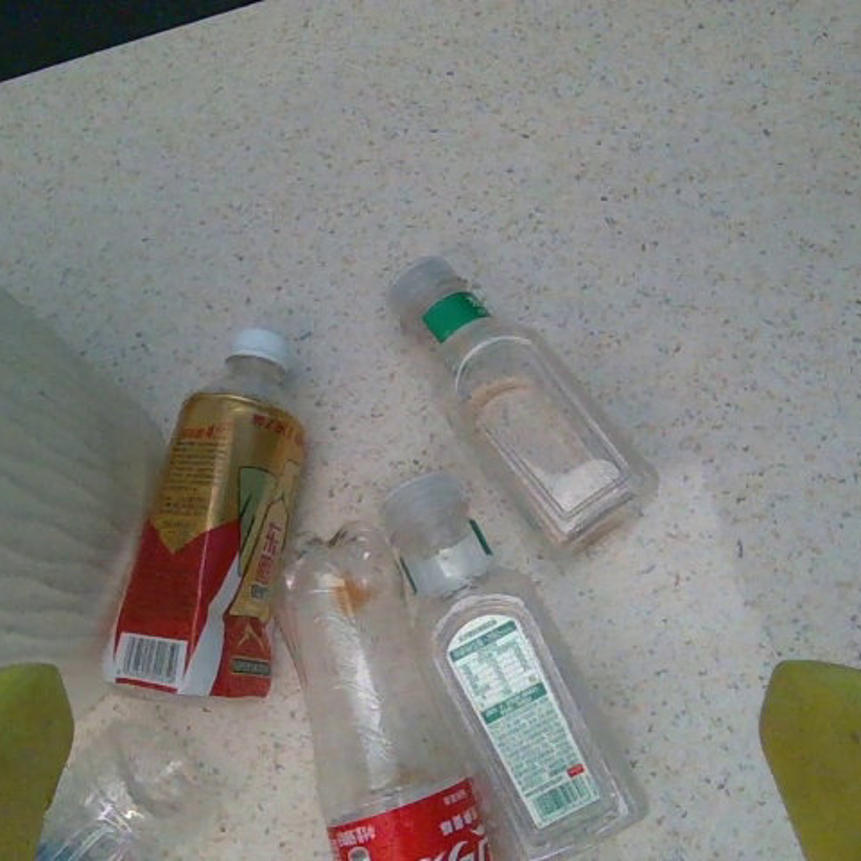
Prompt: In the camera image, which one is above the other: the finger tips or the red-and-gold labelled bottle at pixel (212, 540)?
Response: the red-and-gold labelled bottle at pixel (212, 540)

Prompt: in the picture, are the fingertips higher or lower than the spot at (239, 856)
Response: higher

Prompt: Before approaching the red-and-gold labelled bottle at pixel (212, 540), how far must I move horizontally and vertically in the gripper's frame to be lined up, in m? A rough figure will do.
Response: left: 0.08 meters and down: 0.10 meters

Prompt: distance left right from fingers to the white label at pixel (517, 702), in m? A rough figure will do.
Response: right: 0.04 meters

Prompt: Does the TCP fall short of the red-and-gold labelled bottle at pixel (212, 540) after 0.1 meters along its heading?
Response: yes

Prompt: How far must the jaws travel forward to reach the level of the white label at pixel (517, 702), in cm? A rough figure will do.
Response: 13 centimeters

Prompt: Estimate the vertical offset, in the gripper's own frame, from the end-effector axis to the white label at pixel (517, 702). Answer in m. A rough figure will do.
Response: down: 0.14 meters

